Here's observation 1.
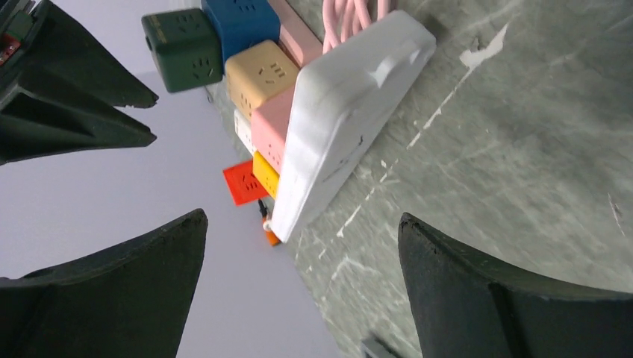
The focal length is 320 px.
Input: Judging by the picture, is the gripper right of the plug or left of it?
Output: right
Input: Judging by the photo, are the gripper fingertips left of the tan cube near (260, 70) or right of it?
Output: right
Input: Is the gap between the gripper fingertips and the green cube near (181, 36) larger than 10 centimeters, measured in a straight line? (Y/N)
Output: Y
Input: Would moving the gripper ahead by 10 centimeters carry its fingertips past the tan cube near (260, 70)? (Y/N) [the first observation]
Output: N
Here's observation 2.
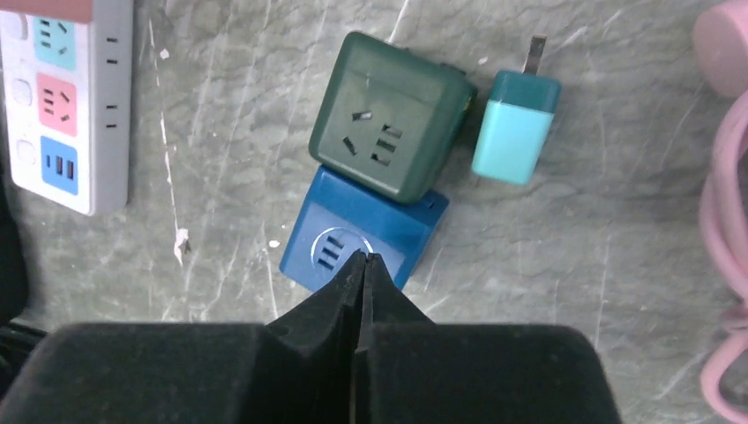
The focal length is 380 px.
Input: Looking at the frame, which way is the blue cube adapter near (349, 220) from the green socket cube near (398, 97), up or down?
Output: down
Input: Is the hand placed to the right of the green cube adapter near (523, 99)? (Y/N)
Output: N
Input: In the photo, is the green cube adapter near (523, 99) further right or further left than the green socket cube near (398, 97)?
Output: right
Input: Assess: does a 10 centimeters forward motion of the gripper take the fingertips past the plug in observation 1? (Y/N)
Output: N
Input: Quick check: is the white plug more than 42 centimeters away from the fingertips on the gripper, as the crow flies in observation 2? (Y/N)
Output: N
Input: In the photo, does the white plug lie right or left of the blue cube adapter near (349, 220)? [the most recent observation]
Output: left
